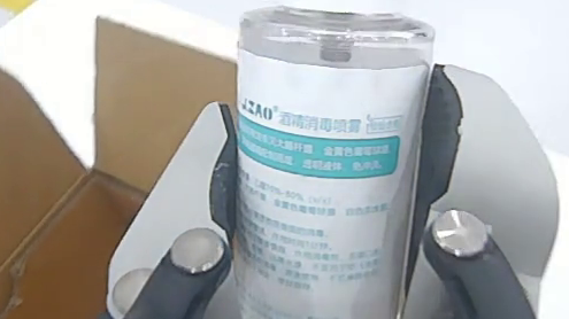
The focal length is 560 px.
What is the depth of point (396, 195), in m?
0.112
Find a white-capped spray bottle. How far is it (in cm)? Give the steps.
Position in the image: (331, 68)
Edge pixels: (238, 84), (424, 97)
Apparent size = sqrt((424 - 238)^2 + (97 - 84)^2) = 186 px
True size: about 3.7 cm
Distance = focal length * true size / apparent size = 560 * 3.7 / 186 = 11.1 cm
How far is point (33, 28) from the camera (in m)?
0.784
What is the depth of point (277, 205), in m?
0.110
